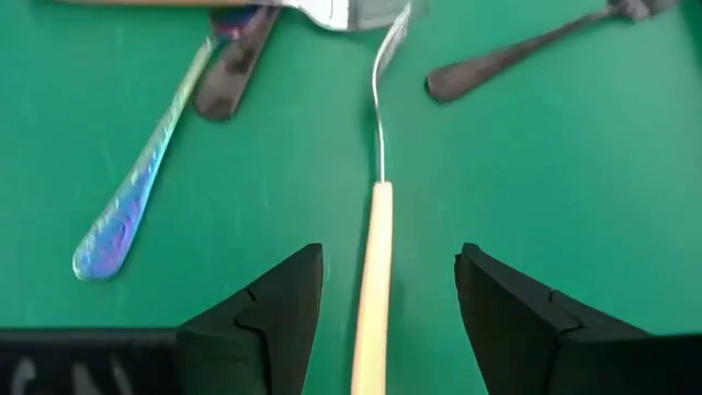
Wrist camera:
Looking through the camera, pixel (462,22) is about 0.213 m away.
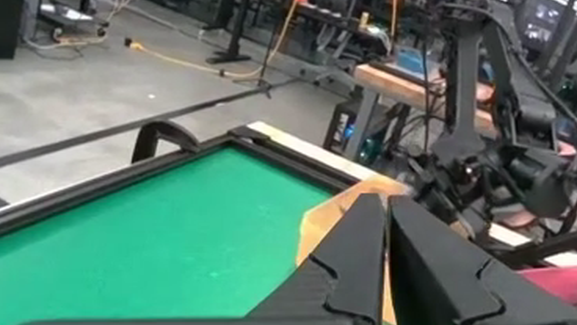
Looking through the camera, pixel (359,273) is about 0.070 m away.
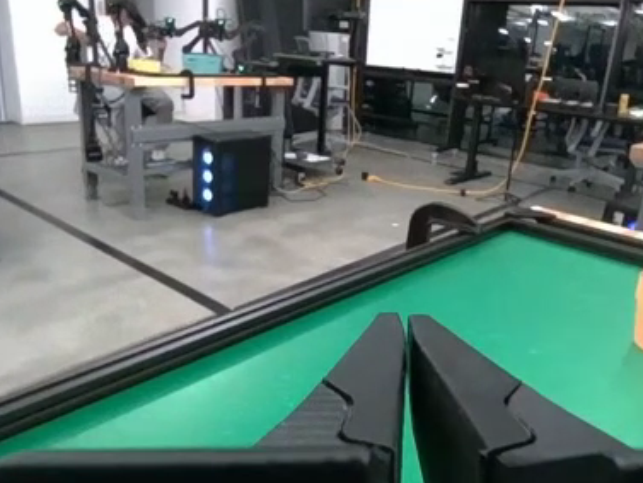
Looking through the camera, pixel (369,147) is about 5.687 m away.
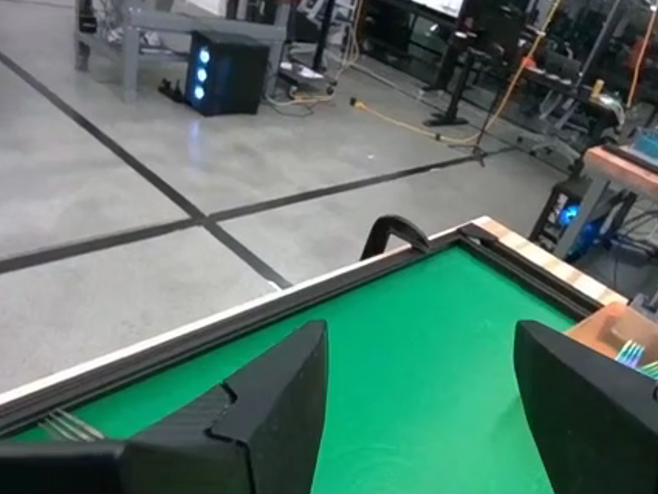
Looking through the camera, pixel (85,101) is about 3.090 m away.
